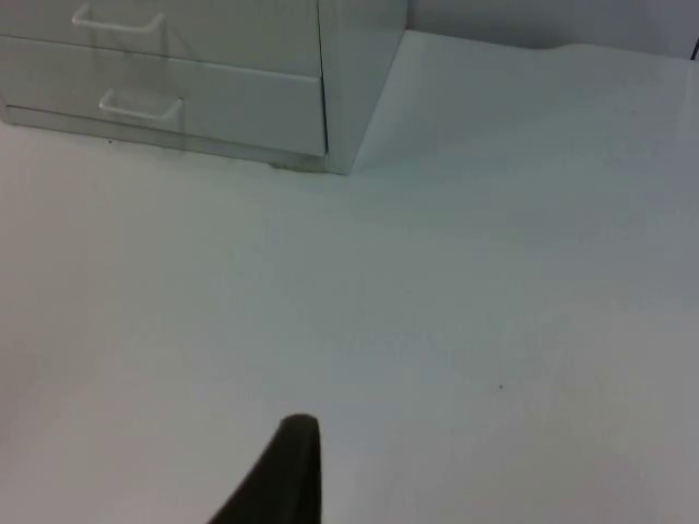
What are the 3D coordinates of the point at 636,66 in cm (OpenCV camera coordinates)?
(29.3, -22.0, 68.5)

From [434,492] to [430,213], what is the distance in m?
0.241

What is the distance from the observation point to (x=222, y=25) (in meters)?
0.499

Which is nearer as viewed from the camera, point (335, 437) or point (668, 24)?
point (335, 437)

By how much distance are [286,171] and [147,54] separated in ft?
0.480

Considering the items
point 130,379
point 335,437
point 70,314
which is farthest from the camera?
point 70,314

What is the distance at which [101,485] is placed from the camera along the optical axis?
40.9cm

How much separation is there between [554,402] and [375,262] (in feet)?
0.556

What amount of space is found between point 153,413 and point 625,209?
40.0 centimetres

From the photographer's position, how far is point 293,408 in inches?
17.27

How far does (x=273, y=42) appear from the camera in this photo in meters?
0.500

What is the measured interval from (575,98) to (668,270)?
0.224 metres

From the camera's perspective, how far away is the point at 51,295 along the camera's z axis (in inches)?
20.01

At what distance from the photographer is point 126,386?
453 mm

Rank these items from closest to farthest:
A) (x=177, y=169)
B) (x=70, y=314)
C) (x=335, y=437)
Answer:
(x=335, y=437) < (x=70, y=314) < (x=177, y=169)

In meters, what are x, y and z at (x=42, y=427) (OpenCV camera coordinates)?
(-0.198, 0.095, 0.436)

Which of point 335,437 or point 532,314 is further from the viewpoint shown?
point 532,314

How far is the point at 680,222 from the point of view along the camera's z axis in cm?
53.9

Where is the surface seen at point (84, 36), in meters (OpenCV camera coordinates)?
(-0.210, -0.195, 0.535)

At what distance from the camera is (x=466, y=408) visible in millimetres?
435

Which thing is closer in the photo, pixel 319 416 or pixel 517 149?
pixel 319 416

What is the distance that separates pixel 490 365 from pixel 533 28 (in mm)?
429

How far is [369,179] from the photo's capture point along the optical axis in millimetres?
585
